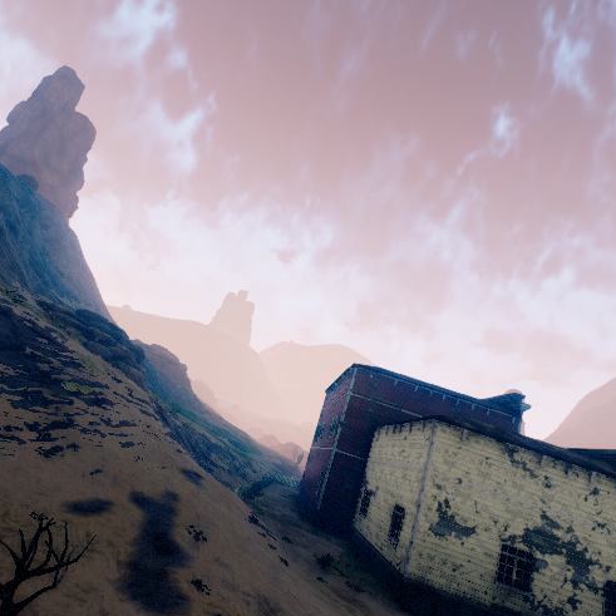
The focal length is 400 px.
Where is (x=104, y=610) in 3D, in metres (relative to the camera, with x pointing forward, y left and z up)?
(7.25, 3.92, -5.84)

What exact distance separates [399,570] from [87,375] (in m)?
16.6

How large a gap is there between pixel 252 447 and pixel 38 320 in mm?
47295

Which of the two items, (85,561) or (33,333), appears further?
(33,333)

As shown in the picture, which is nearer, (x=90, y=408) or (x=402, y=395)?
(x=90, y=408)

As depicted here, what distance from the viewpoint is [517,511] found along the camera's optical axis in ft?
53.3

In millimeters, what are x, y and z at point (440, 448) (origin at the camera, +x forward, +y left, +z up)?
(16757, -5409, -5843)

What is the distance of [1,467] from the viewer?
36.5 feet

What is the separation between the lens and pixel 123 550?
9.60 m

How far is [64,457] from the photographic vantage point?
12.9 metres

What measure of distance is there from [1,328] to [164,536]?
1383 cm

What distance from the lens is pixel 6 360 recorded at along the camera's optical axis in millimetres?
16698

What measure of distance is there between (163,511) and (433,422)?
1112cm

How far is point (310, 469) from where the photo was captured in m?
36.3

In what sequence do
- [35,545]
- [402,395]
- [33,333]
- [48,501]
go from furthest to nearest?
[402,395]
[33,333]
[48,501]
[35,545]

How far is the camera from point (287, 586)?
11568mm

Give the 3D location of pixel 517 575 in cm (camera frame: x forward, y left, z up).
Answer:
(2366, -1205, -1558)

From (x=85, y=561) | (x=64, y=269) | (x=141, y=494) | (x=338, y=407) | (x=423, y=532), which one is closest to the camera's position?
(x=85, y=561)

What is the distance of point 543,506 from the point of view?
1639cm

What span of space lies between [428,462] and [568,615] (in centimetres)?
711

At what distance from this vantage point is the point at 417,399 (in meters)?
28.9

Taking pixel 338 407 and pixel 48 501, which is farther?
pixel 338 407

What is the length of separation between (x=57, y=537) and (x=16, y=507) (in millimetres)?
1632
